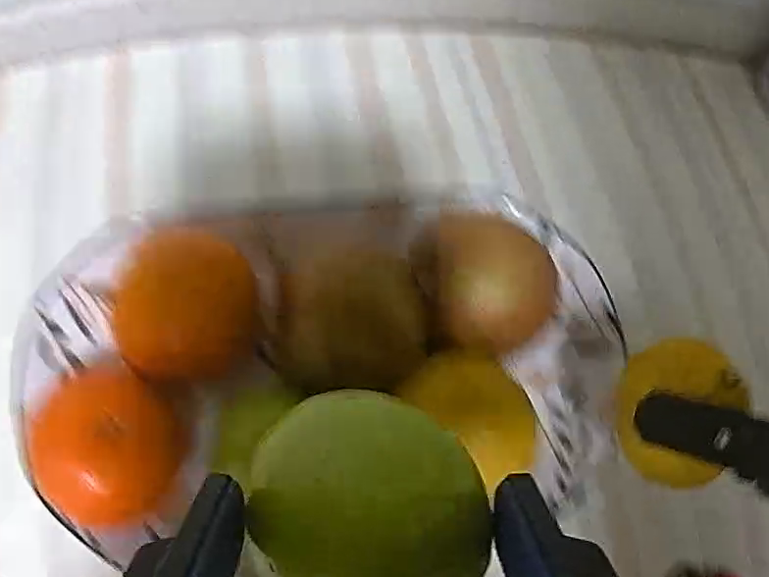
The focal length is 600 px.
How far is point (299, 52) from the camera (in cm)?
33.8
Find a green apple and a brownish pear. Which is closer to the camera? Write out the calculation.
Green apple: pixel (369, 516), depth ≈ 10.1 cm
Brownish pear: pixel (347, 310), depth ≈ 22.8 cm
Comparison: 10.1 < 22.8
Answer: green apple
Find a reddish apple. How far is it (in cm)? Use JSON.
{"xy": [489, 281], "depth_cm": 24.1}
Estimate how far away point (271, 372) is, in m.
0.243
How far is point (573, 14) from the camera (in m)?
0.380
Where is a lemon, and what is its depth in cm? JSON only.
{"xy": [475, 413], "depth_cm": 21.5}
